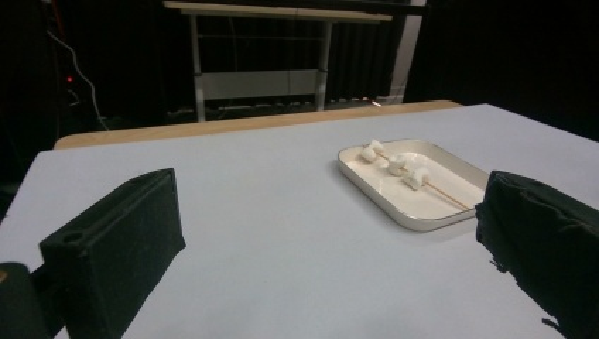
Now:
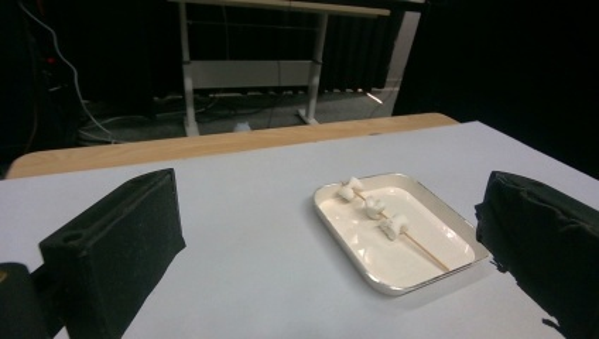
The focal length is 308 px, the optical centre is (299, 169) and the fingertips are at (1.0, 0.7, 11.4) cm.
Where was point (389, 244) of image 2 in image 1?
[413, 194]
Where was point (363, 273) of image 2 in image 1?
[393, 213]
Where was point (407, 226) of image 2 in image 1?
[429, 177]
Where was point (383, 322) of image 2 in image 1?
[415, 251]
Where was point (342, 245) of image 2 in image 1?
[370, 194]
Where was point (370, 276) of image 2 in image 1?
[400, 211]
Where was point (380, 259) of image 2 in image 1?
[407, 204]
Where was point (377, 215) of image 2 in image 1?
[399, 170]
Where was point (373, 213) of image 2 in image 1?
[395, 169]
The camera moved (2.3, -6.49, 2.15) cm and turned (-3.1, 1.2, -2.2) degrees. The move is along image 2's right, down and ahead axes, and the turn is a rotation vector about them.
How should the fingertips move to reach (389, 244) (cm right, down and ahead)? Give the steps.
In image 1: (413, 194)
Lens distortion: small
Corrected for the turn = (413, 194) rotated by (3.1, -1.2, 2.2) degrees = (405, 181)
Disparity in y = 181 - 244 = -63 px
Pixels from centre = 181 - 169 = 12 px
Depth = (focal length · move down - pixels from centre · move ahead) / disparity = (308 · (-6.49) - 12 · 2.15) / (-63) = (-1998.92 - 25.8) / (-63) = -2024.72 / (-63) = 32.1 cm
Right of the camera = (x - centre x) · depth / focal length = (389 - 299) · 32.1 / 308 = 9.4 cm
Down from the camera = (y - centre y) · depth / focal length = (244 - 169) · 32.1 / 308 = 7.8 cm
From the fingertips = (right, down, depth) - fingertips = (9.4, 7.8, 32.1) - (1.0, 0.7, 11.4) = (8.4, 7.1, 20.7) cm
If I closed now, would that point be between the fingertips? no
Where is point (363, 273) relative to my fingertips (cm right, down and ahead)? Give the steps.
In image 1: (393, 213)
Lens distortion: small
Corrected for the turn = (393, 213) rotated by (3.1, -1.2, 2.2) degrees = (384, 199)
Disparity in y = 199 - 273 = -74 px
Pixels from centre = 199 - 169 = 30 px
Depth = (focal length · move down - pixels from centre · move ahead) / disparity = (308 · (-6.49) - 30 · 2.15) / (-74) = (-1998.92 - 64.5) / (-74) = -2063.42 / (-74) = 27.9 cm
Right of the camera = (x - centre x) · depth / focal length = (363 - 299) · 27.9 / 308 = 5.8 cm
Down from the camera = (y - centre y) · depth / focal length = (273 - 169) · 27.9 / 308 = 9.4 cm
From the fingertips = (right, down, depth) - fingertips = (5.8, 9.4, 27.9) - (1.0, 0.7, 11.4) = (4.8, 8.7, 16.5) cm
If I closed now, would that point be between the fingertips? no
